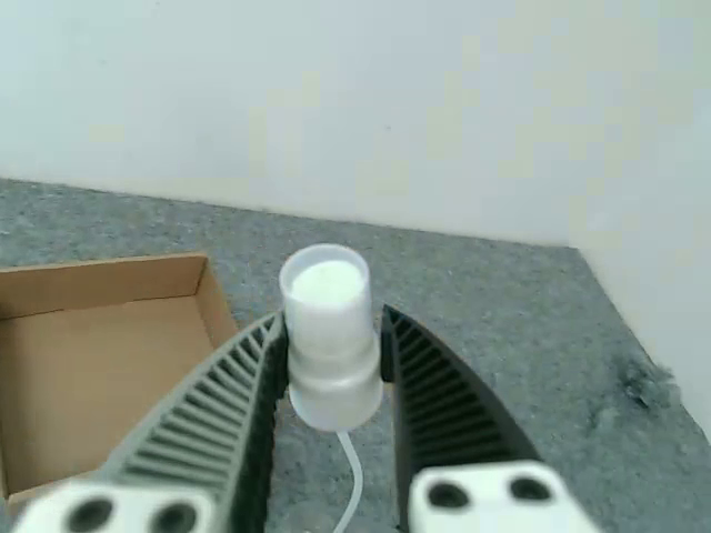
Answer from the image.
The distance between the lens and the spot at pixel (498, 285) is 0.732 meters.
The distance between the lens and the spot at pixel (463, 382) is 0.102 meters.
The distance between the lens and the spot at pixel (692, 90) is 0.638 meters.
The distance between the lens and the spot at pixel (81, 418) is 0.411 meters.
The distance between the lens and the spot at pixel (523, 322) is 0.702 meters.
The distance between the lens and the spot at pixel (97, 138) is 0.541 meters.
